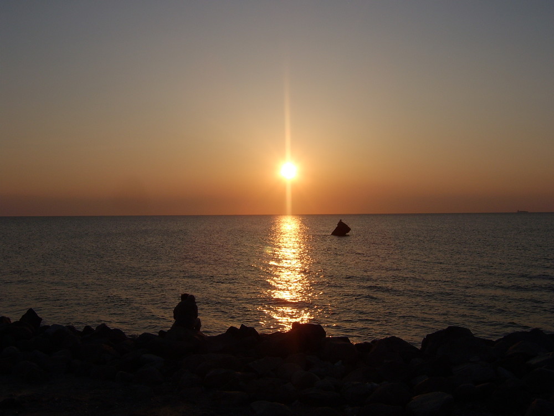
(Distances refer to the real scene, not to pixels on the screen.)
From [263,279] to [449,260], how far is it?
24332 mm

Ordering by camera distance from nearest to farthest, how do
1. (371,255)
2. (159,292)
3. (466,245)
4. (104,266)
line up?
(159,292) → (104,266) → (371,255) → (466,245)

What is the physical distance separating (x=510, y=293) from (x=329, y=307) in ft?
42.7

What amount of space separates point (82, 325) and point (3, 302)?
9201 mm

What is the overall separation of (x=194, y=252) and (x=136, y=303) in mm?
42690

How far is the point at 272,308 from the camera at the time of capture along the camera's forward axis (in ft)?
90.2

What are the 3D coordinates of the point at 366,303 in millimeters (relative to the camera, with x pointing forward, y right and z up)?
(28281, 5384, -5751)

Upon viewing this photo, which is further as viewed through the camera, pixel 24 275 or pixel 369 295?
pixel 24 275

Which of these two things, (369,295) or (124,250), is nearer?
(369,295)

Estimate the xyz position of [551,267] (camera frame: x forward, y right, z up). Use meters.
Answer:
(44.69, 26.10, -5.66)

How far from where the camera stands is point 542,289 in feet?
106

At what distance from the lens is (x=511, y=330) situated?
70.6ft

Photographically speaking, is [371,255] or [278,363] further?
[371,255]

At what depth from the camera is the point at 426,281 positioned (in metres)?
37.8

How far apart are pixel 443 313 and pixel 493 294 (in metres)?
7.69

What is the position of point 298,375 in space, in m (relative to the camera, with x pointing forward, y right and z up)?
(11.91, 0.54, -4.25)

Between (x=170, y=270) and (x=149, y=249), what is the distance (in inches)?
1269

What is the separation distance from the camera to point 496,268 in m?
45.8

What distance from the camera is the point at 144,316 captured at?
80.0 ft

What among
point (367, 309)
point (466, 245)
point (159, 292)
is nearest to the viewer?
point (367, 309)

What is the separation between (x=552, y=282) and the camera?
35500mm

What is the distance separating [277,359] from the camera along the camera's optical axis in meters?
13.4

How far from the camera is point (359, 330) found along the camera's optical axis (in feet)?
71.3
